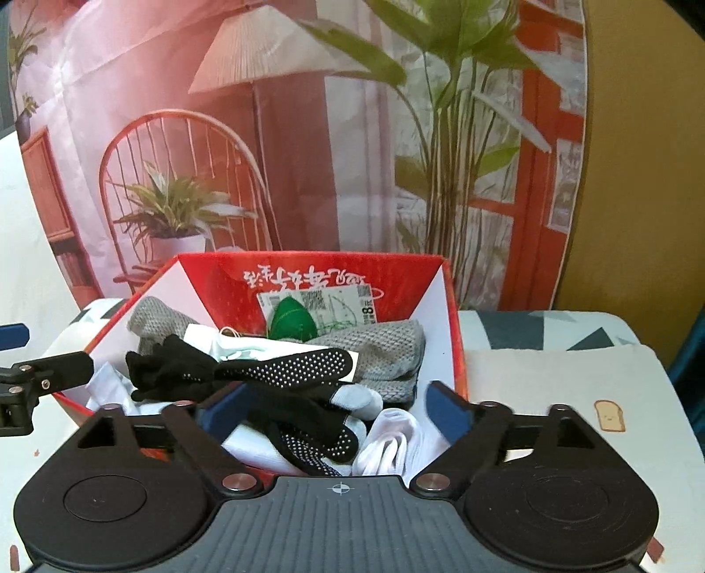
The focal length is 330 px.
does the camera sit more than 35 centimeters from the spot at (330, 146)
Yes.
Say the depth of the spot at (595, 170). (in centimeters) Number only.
36.6
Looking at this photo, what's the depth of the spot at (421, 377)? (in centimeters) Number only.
25.5
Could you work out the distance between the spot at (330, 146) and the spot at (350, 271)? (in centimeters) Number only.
24.1
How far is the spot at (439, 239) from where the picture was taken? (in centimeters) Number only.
51.4
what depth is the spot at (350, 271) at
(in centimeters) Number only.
33.4
